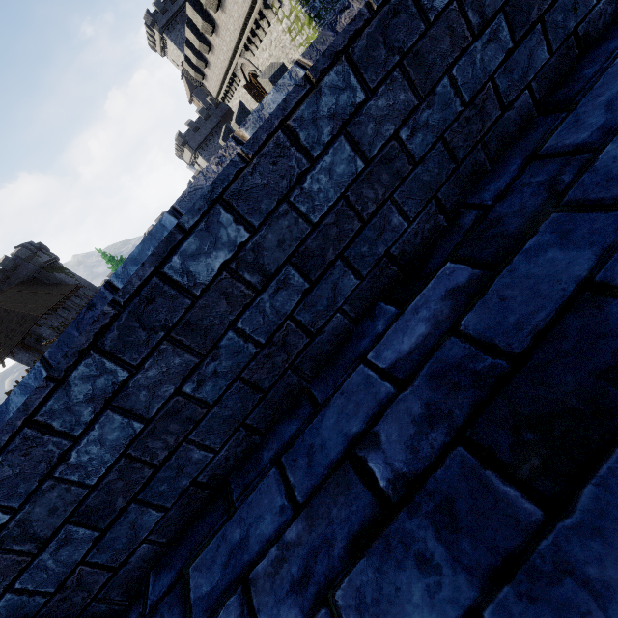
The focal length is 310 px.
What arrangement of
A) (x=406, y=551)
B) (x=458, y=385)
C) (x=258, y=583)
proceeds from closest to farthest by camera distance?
(x=406, y=551)
(x=458, y=385)
(x=258, y=583)

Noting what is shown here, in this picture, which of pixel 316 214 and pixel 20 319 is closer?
pixel 316 214

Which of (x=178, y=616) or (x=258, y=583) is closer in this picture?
(x=258, y=583)

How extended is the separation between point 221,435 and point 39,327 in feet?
152

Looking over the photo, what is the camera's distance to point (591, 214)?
1.11m

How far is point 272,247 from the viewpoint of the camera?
1.33 meters

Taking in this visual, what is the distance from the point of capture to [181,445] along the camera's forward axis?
1.45 meters

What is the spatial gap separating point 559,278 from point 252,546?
154cm

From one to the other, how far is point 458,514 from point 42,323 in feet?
155

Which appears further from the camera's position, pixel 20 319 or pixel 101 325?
pixel 20 319

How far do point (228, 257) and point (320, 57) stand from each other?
0.84 metres

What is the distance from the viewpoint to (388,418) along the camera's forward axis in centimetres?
119

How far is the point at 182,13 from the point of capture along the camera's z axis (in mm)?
55281

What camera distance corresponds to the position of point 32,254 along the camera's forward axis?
1791 inches

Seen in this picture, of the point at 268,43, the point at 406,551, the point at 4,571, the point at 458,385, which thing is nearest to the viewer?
the point at 406,551

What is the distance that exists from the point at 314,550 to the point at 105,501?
983 mm

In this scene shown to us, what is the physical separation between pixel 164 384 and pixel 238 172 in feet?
3.07

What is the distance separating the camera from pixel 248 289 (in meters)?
1.35

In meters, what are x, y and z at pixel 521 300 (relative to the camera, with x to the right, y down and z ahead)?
(0.75, -0.03, 1.08)

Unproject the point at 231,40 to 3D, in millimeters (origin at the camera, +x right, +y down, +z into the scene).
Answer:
(-5098, -17637, 20266)

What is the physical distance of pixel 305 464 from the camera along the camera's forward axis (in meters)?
1.33

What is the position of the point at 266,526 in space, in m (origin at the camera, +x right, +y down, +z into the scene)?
(-0.17, 0.90, 1.27)

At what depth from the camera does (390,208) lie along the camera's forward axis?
1.49 meters
